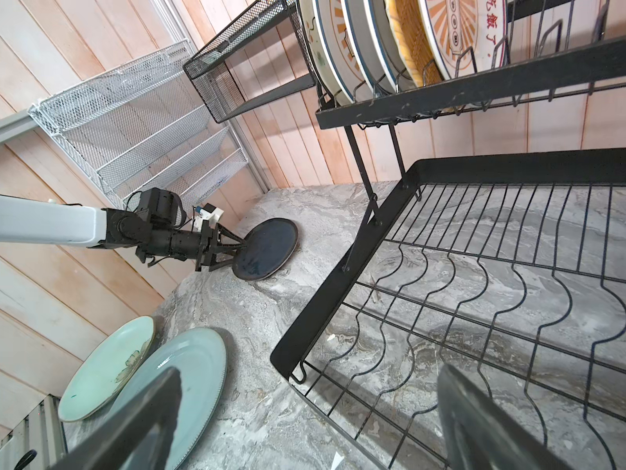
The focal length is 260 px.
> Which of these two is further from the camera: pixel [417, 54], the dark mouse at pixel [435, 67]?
I can't see the dark mouse here.
> What distance separates the black plate from the camera? [inches]
About 23.5 inches
> Depth reading at the grey-blue plate at pixel [202, 366]? [inches]
About 17.0 inches
> Find the pale green flowered plate and give the pixel.
[109, 366]
